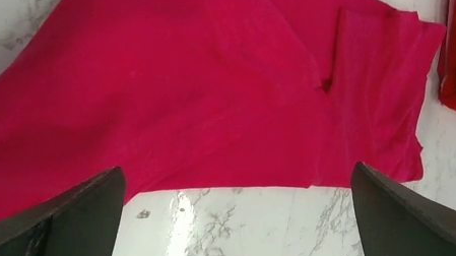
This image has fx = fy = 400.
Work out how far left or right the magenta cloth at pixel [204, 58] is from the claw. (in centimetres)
left by 2.6
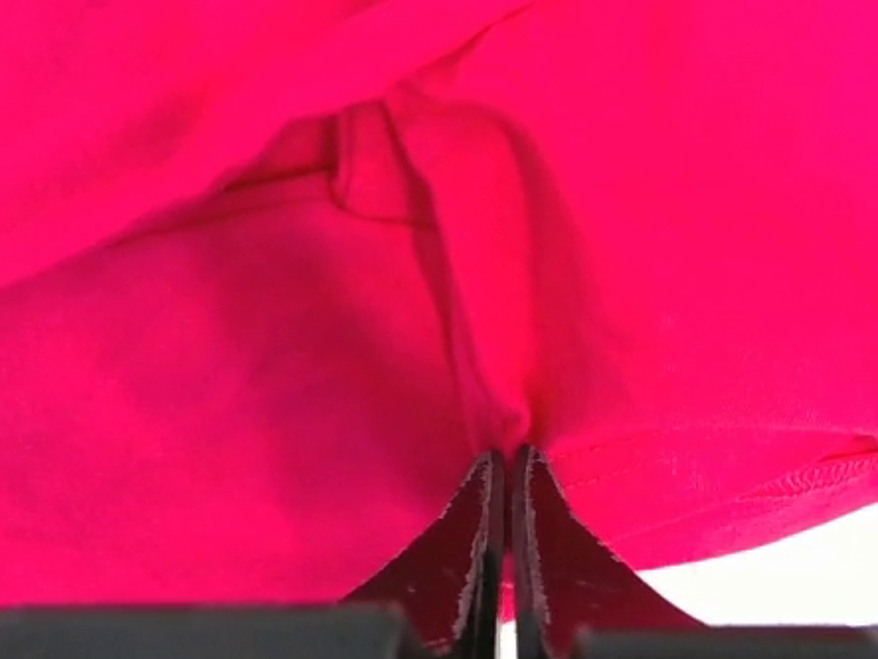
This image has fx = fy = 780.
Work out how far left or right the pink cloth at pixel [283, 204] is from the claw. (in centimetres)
left by 3.7
